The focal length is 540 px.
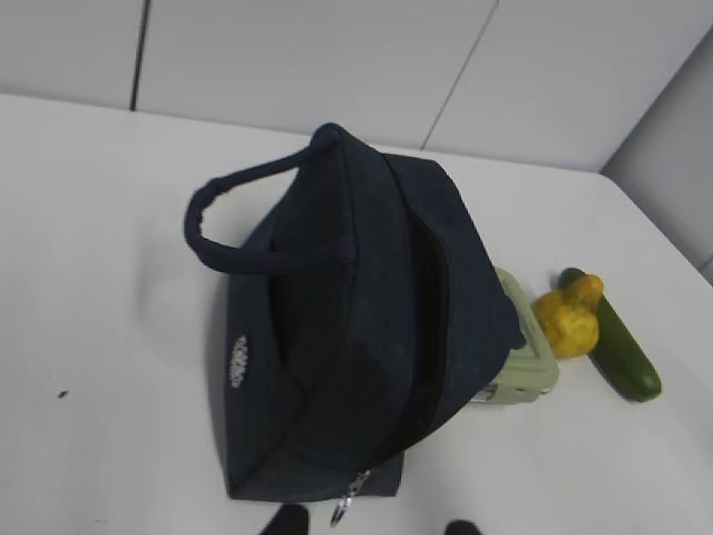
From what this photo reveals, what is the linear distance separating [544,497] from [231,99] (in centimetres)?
49.2

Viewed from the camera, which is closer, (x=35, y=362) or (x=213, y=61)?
(x=35, y=362)

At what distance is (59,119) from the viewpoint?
511 mm

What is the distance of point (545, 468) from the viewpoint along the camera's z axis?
0.44 metres

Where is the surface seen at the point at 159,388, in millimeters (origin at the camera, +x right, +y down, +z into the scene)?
(-141, 96, 387)

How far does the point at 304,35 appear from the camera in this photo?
1.883 ft

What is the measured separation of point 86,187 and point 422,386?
13.81 inches

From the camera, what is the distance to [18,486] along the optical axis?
326 millimetres

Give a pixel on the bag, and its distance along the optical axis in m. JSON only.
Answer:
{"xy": [357, 334], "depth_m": 0.269}

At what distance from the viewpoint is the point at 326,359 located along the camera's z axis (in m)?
0.28

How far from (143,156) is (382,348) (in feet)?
1.16

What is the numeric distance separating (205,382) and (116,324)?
79mm

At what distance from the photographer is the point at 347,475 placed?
1.071 ft

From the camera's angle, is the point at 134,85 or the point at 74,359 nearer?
the point at 74,359

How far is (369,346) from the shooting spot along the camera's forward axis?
269mm

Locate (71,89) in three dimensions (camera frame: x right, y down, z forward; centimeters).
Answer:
(-28.9, -16.3, 55.4)

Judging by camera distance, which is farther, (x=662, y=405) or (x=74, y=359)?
(x=662, y=405)

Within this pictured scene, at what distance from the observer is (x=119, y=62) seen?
54.6 cm
